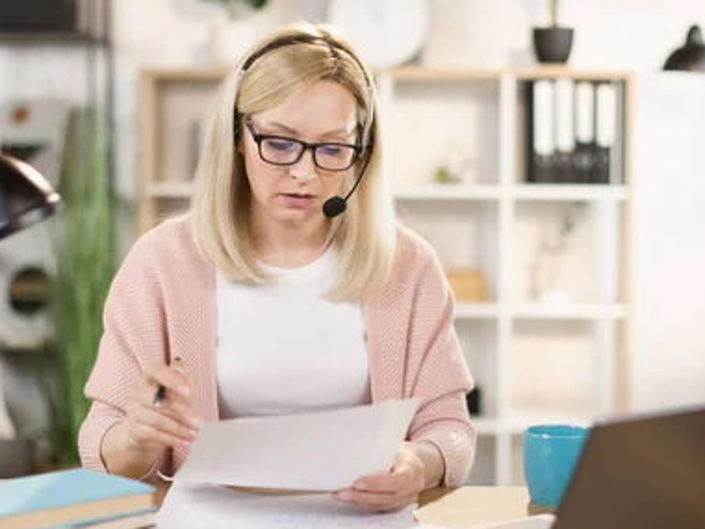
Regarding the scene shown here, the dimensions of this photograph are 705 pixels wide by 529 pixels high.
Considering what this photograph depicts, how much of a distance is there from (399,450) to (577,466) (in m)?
0.48

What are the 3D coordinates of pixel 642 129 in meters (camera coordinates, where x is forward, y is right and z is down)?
(4.30, 1.03, -0.48)

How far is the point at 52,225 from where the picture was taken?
4.19 meters

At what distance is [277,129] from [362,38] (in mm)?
2489

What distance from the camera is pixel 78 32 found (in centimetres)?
411

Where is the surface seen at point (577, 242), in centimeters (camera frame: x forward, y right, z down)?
(433, 81, -8)

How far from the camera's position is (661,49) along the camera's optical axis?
426 cm

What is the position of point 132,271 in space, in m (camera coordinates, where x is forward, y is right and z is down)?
(1.82, -0.33, 0.01)

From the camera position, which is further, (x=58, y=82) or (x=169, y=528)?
(x=58, y=82)

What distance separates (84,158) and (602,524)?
11.2ft

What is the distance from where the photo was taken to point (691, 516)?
1242mm

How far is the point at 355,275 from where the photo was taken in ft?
6.02

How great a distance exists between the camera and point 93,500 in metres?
1.18

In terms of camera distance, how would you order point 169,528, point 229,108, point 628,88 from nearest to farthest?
point 169,528 → point 229,108 → point 628,88

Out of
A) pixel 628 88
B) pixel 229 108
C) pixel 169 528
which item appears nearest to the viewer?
pixel 169 528

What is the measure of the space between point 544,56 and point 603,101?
9.8 inches

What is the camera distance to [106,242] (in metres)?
4.04

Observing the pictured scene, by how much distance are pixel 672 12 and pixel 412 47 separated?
36.8 inches

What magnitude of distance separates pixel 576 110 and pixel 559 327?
814 mm

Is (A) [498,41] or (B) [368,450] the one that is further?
(A) [498,41]

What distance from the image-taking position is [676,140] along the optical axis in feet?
14.1

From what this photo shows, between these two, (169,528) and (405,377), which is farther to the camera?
(405,377)

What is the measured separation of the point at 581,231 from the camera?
14.2 feet
